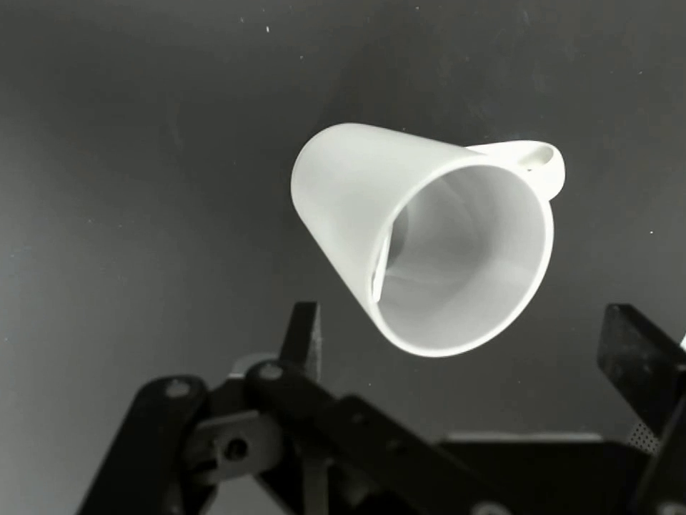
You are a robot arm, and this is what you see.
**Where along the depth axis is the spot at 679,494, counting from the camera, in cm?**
~7.0 cm

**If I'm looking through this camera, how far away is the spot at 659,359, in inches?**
~4.9 in

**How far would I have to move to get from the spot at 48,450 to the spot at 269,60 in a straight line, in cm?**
~25.6 cm

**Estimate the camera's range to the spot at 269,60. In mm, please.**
~274 mm

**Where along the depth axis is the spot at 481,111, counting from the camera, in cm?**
~33.1 cm

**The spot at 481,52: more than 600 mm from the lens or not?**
no

